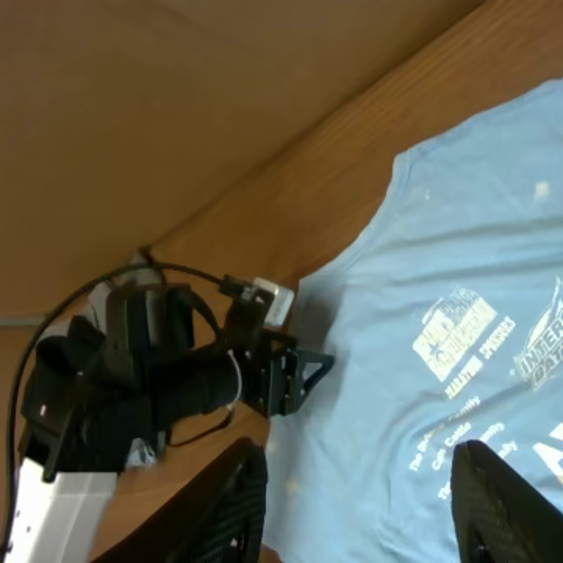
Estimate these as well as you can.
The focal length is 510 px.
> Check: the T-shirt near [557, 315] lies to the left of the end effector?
no
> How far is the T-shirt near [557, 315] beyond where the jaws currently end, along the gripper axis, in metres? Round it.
around 0.32 metres
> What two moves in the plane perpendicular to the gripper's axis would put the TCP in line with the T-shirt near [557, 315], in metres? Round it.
0.17 metres right, 0.14 metres down
